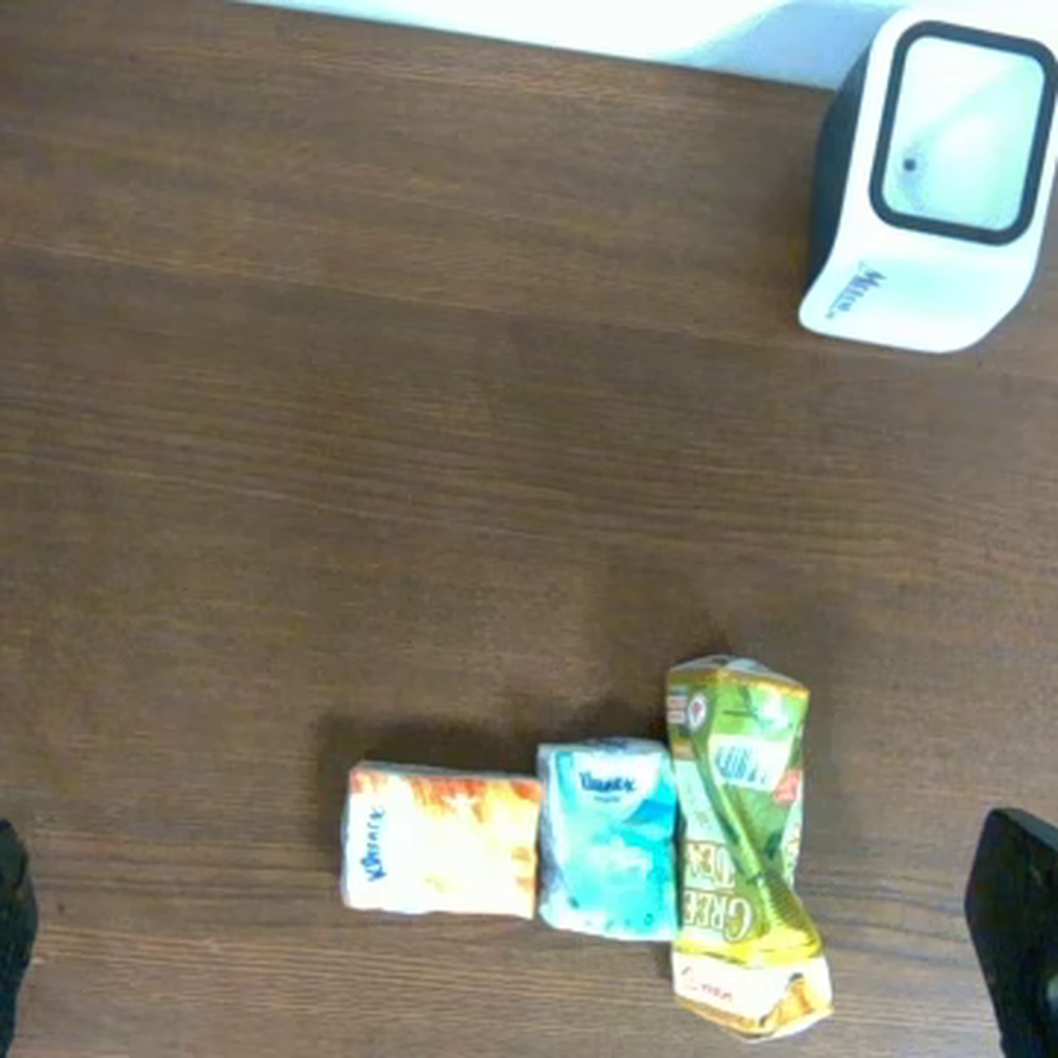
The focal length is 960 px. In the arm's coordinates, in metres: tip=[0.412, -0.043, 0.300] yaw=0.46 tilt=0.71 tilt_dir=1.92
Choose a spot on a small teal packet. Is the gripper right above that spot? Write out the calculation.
Small teal packet: pixel (606, 827)
Going straight down, the gripper lands at: (433, 800)
Gap right in the picture ~ 0.067 m
Gap up in the picture ~ -0.009 m
Picture right, in the arm's axes = (cos(yaw), sin(yaw)) = (cos(0.46), sin(0.46)) = (0.896, 0.444)
Picture up, in the arm's axes = (-sin(yaw), cos(yaw)) = (-0.444, 0.896)
Move = gap right * picture right + gap up * picture up = 0.067 * (0.896, 0.444) + (-0.009) * (-0.444, 0.896) = (0.064, 0.022) m
New position = tip + move = (0.412, -0.043) + (0.064, 0.022) = (0.476, -0.021) m
Distance to move = sqrt(0.064**2 + 0.022**2) = 0.068 m
Lined up (within 0.02 m)? 0.068 >= 0.02, so no
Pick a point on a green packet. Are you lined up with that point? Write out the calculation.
Green packet: pixel (750, 953)
Going straight down, the gripper lands at: (433, 800)
Gap right in the picture ~ 0.117 m
Gap up in the picture ~ -0.052 m
Picture right, in the arm's axes = (cos(yaw), sin(yaw)) = (cos(0.46), sin(0.46)) = (0.896, 0.444)
Picture up, in the arm's axes = (-sin(yaw), cos(yaw)) = (-0.444, 0.896)
Move = gap right * picture right + gap up * picture up = 0.117 * (0.896, 0.444) + (-0.052) * (-0.444, 0.896) = (0.128, 0.005) m
New position = tip + move = (0.412, -0.043) + (0.128, 0.005) = (0.540, -0.038) m
Distance to move = sqrt(0.128**2 + 0.005**2) = 0.128 m
Lined up (within 0.02 m)? 0.128 >= 0.02, so no
